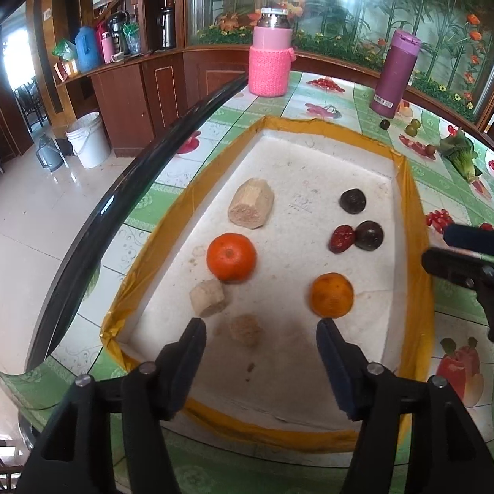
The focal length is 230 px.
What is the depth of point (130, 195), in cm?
20.5
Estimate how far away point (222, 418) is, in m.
0.098
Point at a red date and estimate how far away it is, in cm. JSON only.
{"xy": [342, 238], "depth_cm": 18.4}
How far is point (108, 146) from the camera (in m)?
1.336
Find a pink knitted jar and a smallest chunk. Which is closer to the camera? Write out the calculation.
Pink knitted jar: pixel (270, 64), depth ≈ 29.6 cm
Smallest chunk: pixel (208, 298), depth ≈ 14.3 cm
Depths: 14.3 < 29.6
Closer: smallest chunk
